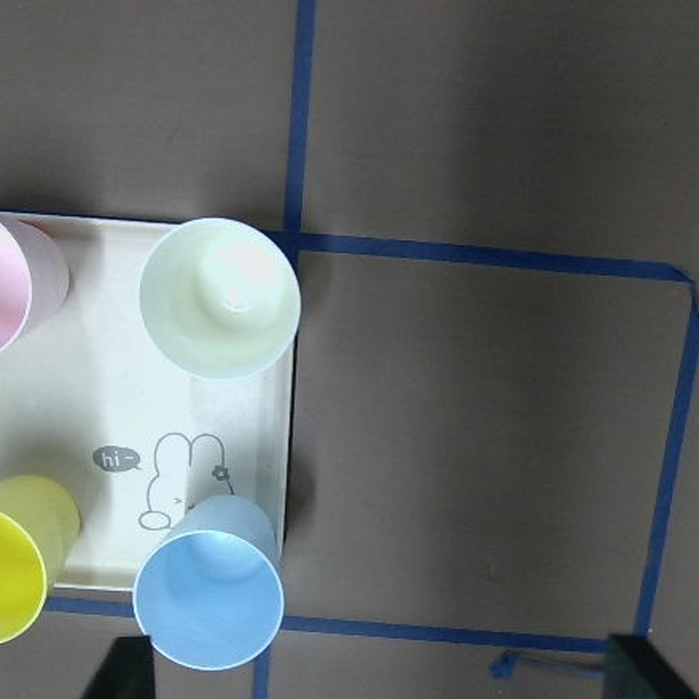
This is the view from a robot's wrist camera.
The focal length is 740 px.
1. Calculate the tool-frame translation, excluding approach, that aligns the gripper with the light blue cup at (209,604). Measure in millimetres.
left: 84mm, down: 100mm
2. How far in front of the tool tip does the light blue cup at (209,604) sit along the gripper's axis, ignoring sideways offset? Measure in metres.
about 0.260m
